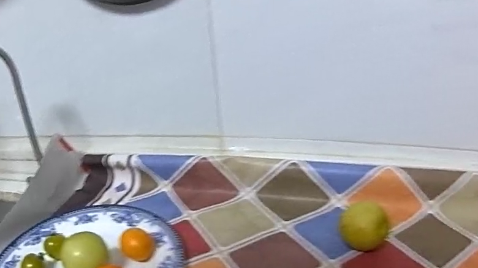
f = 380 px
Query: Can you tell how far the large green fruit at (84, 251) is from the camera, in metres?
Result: 0.314 metres
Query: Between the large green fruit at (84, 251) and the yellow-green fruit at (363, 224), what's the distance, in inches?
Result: 10.0 inches
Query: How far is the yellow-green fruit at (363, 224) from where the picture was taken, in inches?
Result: 13.2 inches
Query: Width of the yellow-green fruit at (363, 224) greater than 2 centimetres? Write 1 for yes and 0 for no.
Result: 1
